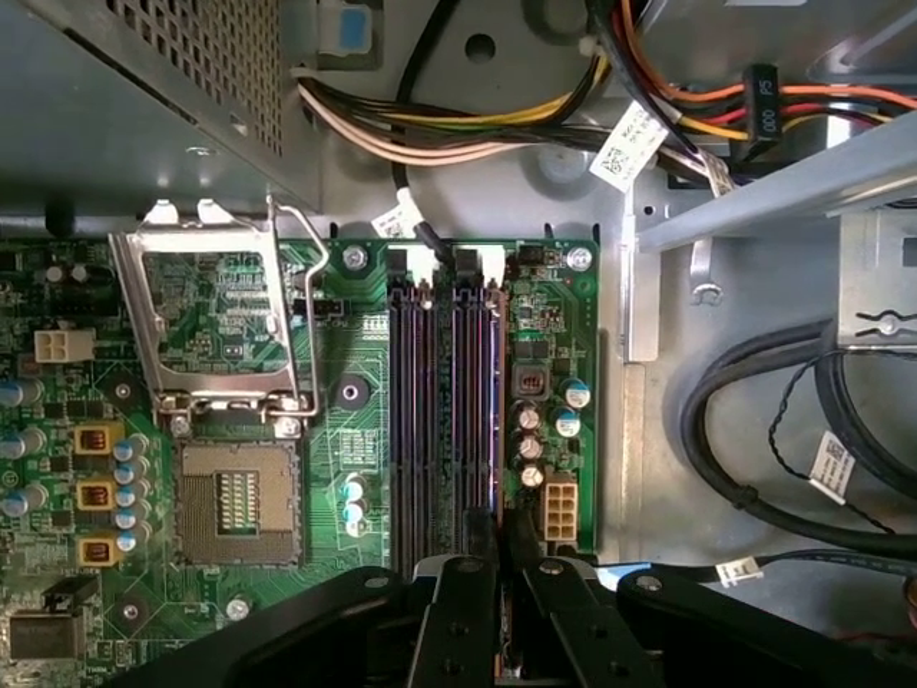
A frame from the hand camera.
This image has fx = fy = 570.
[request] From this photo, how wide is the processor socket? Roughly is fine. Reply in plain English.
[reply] It measures about 4cm.
